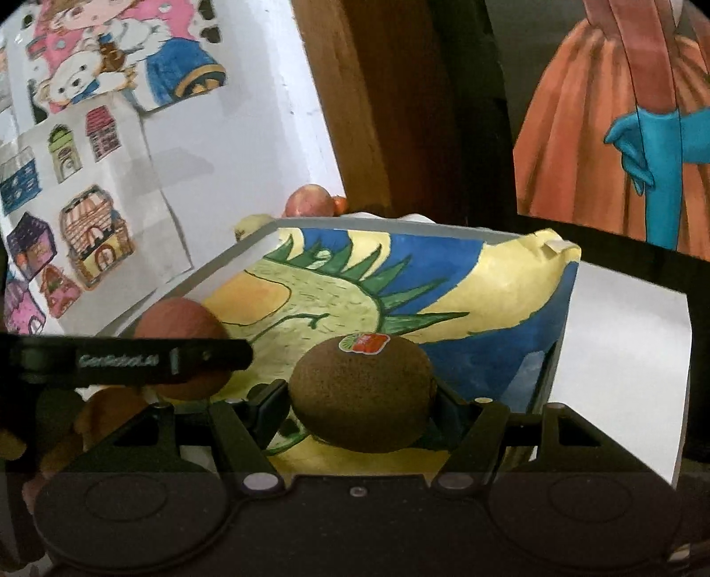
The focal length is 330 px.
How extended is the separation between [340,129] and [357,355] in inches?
14.71

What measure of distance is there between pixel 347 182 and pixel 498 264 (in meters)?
0.269

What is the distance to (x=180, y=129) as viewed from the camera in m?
0.325

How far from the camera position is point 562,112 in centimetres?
36.6

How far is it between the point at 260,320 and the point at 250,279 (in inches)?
3.61

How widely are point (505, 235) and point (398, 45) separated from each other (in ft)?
1.052

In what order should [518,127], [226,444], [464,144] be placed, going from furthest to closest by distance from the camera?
[464,144], [518,127], [226,444]

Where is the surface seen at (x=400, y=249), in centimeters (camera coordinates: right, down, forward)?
(4.1, -5.5, 32.0)

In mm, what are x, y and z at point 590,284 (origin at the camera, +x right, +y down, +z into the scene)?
(197, -18, 232)

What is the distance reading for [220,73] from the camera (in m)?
0.331

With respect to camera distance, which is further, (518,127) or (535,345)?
(518,127)

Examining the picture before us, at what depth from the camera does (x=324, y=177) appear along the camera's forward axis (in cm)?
47.5

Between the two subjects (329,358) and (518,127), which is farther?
(518,127)

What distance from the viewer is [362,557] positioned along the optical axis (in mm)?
38

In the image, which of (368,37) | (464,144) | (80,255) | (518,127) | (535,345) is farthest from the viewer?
(464,144)

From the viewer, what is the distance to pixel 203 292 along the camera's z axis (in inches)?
14.03

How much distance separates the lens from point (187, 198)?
1.187ft

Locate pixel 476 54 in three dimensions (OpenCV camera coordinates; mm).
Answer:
(187, -396, 388)

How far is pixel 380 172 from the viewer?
40.7cm

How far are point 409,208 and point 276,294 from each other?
23.9cm

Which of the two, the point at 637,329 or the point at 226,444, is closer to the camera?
the point at 226,444

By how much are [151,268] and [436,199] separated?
0.425 m

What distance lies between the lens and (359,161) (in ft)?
1.353
